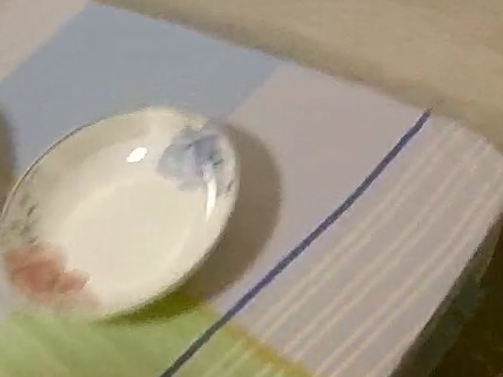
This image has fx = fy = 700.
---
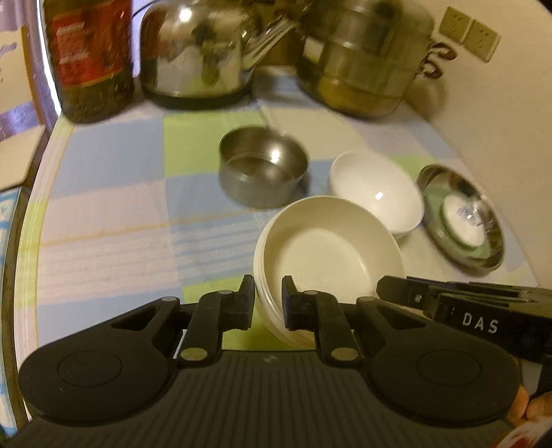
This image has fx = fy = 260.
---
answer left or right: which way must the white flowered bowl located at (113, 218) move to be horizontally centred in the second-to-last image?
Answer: Right.
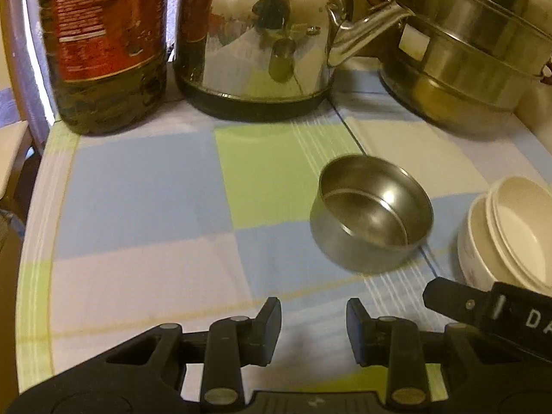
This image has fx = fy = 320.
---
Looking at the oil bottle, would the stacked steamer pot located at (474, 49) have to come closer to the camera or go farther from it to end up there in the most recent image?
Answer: Closer.
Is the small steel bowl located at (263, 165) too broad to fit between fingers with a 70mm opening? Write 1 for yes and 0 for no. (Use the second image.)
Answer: 1
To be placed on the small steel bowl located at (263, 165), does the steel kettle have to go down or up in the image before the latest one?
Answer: Down.
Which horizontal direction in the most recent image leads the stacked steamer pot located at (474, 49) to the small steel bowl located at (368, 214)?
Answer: Left.
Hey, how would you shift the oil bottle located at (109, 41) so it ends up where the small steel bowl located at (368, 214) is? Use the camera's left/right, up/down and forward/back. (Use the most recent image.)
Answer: 263mm right, then 174mm down, then 99mm forward.
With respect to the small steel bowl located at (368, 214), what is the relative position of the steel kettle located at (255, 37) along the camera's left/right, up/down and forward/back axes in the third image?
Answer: 122mm left, then 196mm up, then 28mm back.
